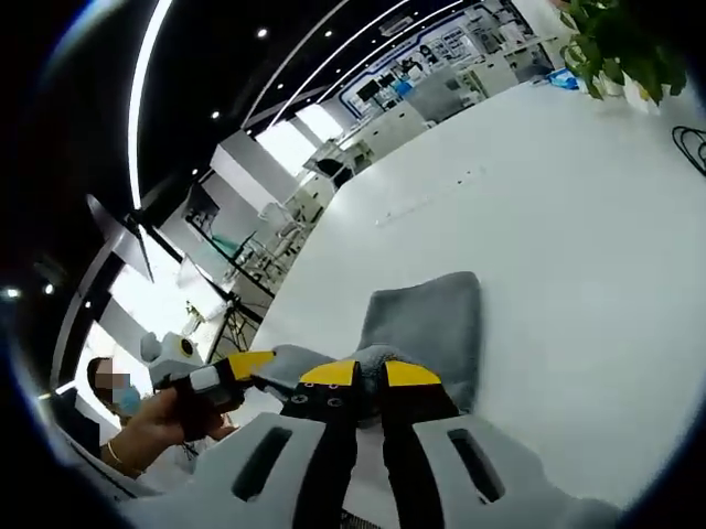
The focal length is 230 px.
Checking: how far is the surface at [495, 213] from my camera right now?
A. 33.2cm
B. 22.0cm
A.
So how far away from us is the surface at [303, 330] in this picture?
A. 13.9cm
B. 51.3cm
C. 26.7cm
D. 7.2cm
B.
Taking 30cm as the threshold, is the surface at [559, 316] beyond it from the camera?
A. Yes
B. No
B.
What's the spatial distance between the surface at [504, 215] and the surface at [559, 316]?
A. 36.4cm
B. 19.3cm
B.
